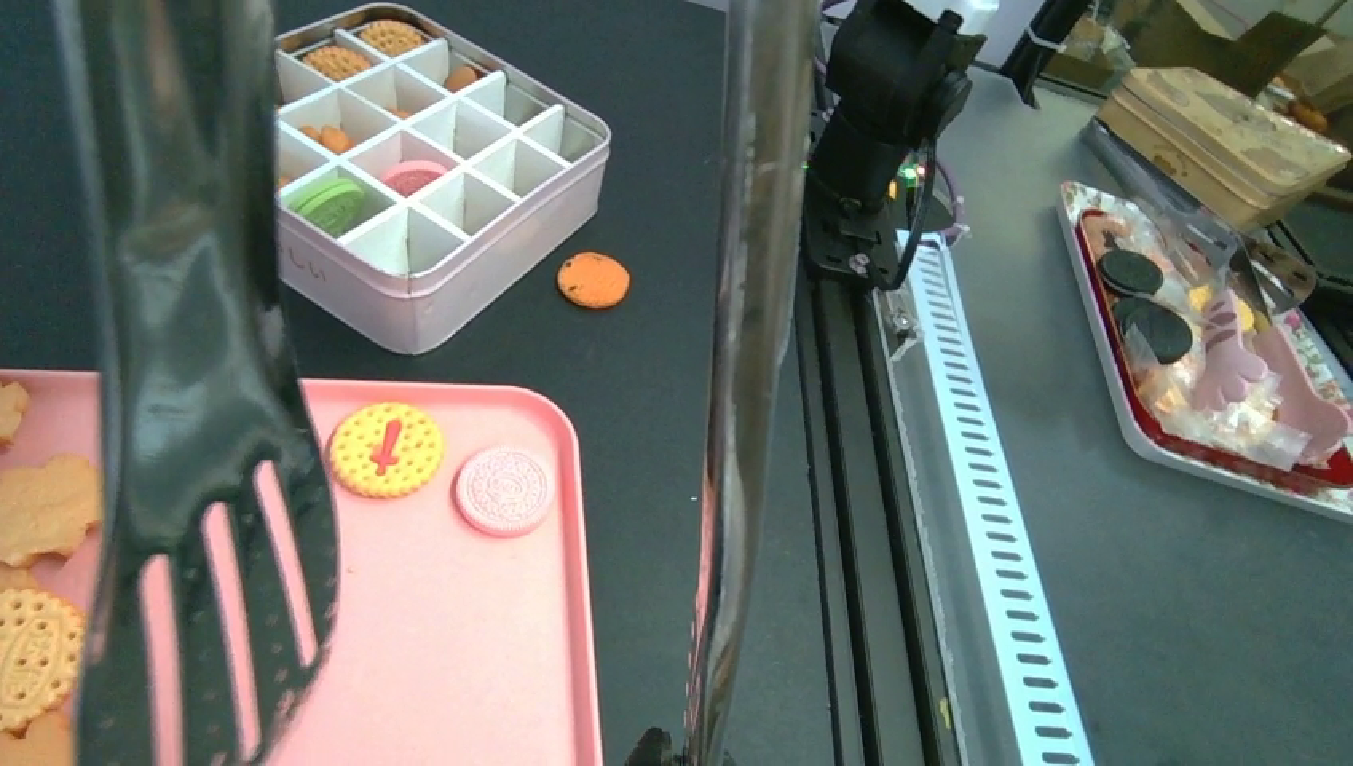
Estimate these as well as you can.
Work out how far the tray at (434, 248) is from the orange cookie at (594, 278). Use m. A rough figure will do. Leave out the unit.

0.10

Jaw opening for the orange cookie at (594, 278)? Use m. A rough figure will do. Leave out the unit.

0.04

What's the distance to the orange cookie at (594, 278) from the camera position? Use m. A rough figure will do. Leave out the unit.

0.41

